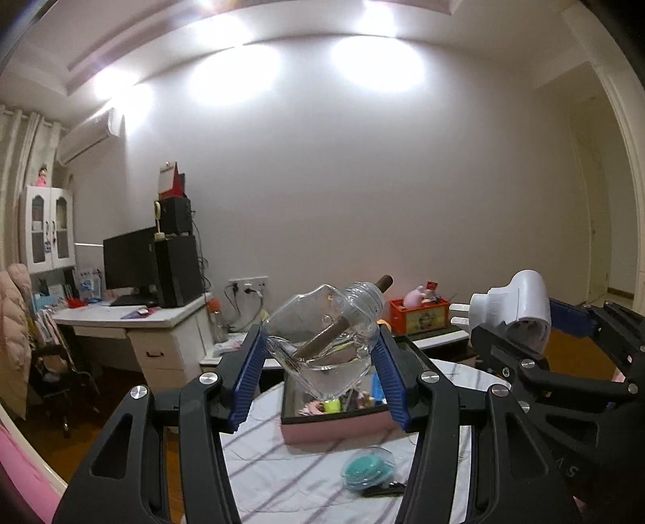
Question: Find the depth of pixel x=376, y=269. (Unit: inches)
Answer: Somewhere near 58.0 inches.

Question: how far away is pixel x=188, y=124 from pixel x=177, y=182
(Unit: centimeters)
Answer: Straight line: 53.7 centimeters.

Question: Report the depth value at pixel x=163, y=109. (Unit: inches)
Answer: Estimated at 51.6 inches.

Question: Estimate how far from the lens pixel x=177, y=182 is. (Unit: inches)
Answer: That's 46.4 inches.

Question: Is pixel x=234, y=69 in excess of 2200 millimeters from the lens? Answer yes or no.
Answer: No

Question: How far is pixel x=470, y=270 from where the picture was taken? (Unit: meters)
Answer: Roughly 1.496 meters from the viewpoint.

